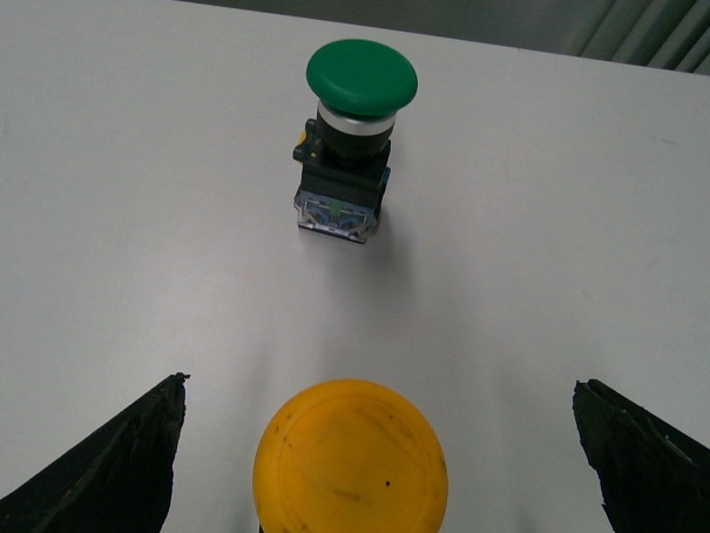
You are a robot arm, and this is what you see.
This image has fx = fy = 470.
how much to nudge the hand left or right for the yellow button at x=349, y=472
The left-right offset of the yellow button at x=349, y=472 with respect to the end effector is 0.5 cm left.
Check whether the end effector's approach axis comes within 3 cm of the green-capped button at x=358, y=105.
no
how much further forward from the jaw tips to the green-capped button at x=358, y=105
The forward distance from the fingertips along the approach axis to the green-capped button at x=358, y=105 is 8.4 cm.
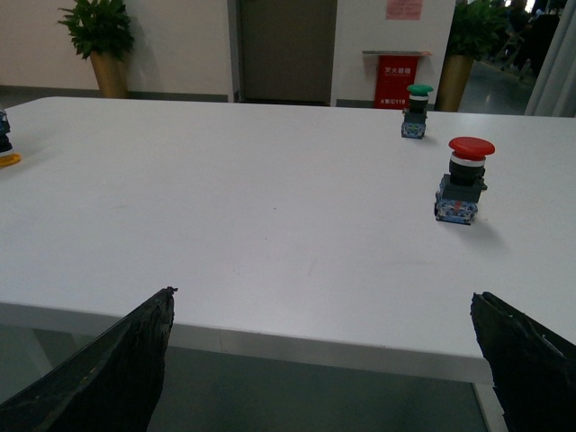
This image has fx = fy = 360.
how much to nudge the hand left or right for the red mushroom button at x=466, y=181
The left-right offset of the red mushroom button at x=466, y=181 with respect to the end effector is 14.5 cm right.
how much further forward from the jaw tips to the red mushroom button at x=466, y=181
The forward distance from the fingertips along the approach axis to the red mushroom button at x=466, y=181 is 20.9 cm.
